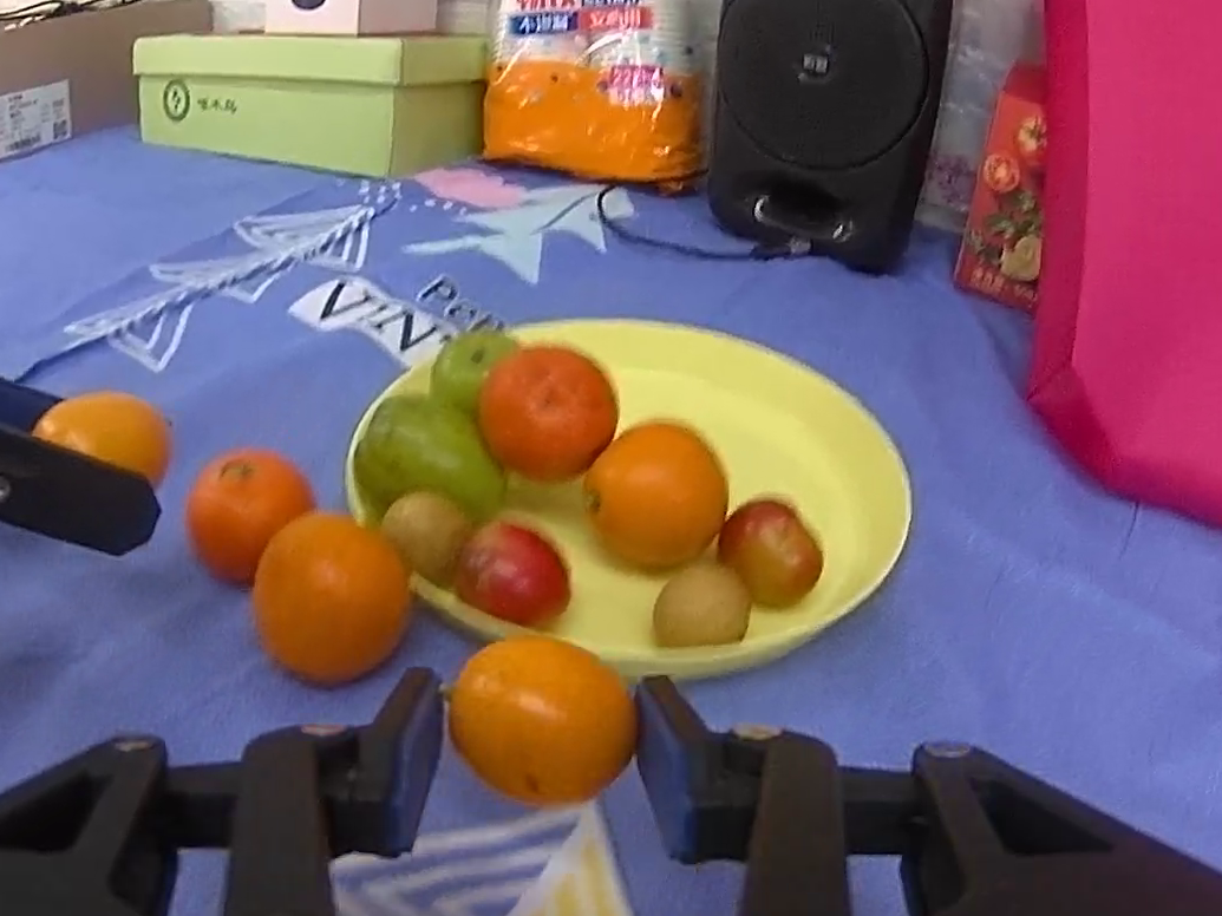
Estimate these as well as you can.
On the image's horizontal axis, does the orange near x=331, y=603 fall left or right of the yellow plate near x=796, y=438? left
Toward the red apple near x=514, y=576 in the image: is the yellow plate near x=796, y=438 moved up or down? down
Determine if the red apple sits right or left of the yellow plate near x=796, y=438 in the picture. left
Does the red apple measure under 2 centimetres across? no
Is the orange near x=331, y=603 too wide for gripper fingers that max out at 8 centimetres? no
